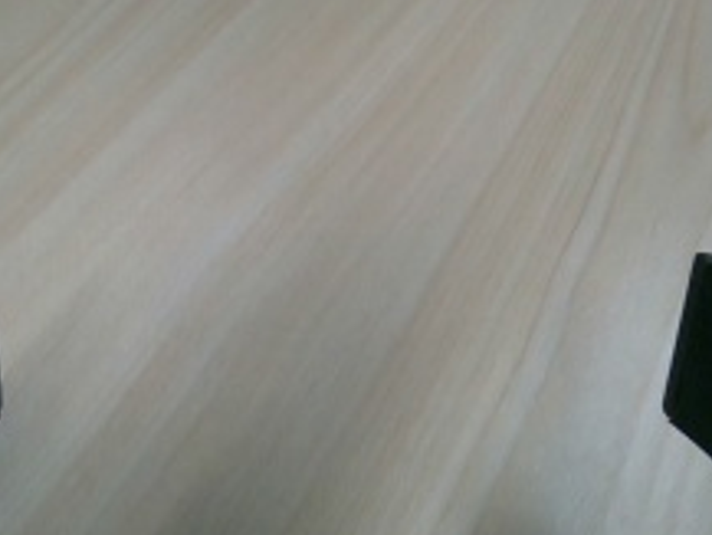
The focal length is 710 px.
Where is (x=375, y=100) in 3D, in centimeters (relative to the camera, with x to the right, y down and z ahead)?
(0.5, -4.2, 18.0)

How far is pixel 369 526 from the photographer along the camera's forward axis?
0.13m

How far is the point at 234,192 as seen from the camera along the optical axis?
6.36 inches

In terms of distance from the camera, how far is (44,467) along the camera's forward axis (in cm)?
12.6

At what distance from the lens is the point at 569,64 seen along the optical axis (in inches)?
7.52

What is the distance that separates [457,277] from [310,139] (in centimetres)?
4.9

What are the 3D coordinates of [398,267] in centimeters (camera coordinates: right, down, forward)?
(0.9, 0.0, 15.4)

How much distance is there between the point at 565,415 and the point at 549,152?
0.07 meters

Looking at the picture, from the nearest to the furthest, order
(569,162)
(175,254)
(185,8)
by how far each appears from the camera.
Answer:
(175,254)
(569,162)
(185,8)

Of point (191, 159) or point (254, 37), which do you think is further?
point (254, 37)

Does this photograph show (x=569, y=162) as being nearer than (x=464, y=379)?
No

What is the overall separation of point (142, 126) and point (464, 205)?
3.13 inches

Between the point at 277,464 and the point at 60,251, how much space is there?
66mm

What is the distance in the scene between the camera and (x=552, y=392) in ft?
0.47

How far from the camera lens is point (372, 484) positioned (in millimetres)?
130

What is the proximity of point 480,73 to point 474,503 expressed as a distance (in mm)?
108

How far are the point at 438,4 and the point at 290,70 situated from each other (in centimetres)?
4.9

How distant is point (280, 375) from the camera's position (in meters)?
0.14

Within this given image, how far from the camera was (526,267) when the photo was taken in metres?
0.16

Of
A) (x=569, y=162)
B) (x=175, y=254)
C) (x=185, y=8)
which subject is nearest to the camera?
(x=175, y=254)

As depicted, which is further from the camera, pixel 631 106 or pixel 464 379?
pixel 631 106

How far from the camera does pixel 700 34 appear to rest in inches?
7.92

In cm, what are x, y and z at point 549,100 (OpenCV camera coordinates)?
(4.8, -4.2, 18.4)
